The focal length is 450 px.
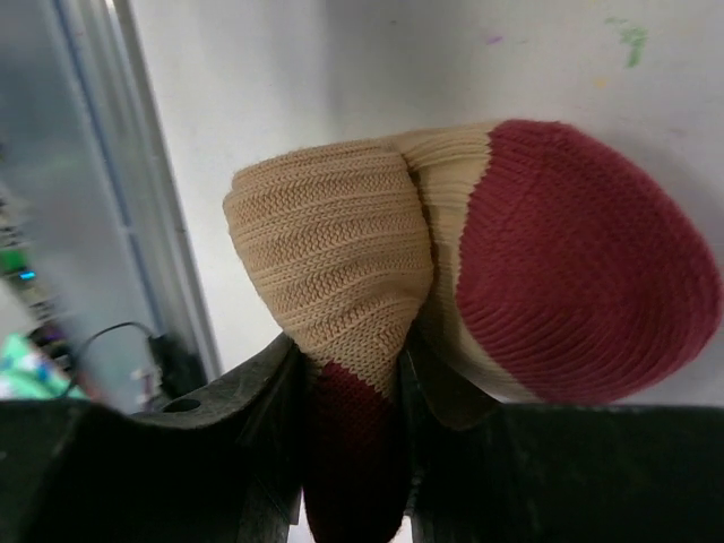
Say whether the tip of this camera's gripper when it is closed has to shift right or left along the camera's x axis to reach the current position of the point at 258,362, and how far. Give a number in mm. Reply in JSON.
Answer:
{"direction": "left", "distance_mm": 20}

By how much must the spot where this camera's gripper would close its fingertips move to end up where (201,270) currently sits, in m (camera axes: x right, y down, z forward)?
(-0.092, -0.018, 0.107)

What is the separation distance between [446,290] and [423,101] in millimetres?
51

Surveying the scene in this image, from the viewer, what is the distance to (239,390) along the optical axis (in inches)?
3.33

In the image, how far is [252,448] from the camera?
6.5 cm

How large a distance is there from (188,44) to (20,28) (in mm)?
220

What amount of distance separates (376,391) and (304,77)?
10.4 centimetres

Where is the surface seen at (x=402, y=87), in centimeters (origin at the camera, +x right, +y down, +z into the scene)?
(0.9, -5.0, 12.2)

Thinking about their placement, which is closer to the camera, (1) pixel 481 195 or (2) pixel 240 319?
(1) pixel 481 195

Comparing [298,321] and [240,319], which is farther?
[240,319]

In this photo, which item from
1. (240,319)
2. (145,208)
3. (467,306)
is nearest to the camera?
(467,306)

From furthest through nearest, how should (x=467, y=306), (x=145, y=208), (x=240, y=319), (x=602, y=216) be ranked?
(x=145, y=208), (x=240, y=319), (x=467, y=306), (x=602, y=216)

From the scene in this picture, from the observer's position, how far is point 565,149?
0.09 m

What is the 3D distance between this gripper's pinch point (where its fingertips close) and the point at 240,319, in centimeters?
11.7

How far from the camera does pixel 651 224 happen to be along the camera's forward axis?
0.08 metres

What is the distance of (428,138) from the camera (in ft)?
0.37

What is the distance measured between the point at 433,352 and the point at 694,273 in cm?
6.2

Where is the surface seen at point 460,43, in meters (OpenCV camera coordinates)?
(0.022, -0.055, 0.107)

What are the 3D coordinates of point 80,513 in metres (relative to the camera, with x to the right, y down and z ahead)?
(-0.022, 0.018, 0.033)

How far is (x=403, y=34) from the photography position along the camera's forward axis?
0.12m

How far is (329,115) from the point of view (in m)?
0.14

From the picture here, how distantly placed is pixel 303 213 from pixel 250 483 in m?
0.06

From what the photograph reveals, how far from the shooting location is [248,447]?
6.2 cm

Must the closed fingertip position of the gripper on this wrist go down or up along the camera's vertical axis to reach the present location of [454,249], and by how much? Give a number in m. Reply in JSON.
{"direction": "up", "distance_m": 0.023}

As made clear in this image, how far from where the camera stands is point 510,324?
0.10 metres

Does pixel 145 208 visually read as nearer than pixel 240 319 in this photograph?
No
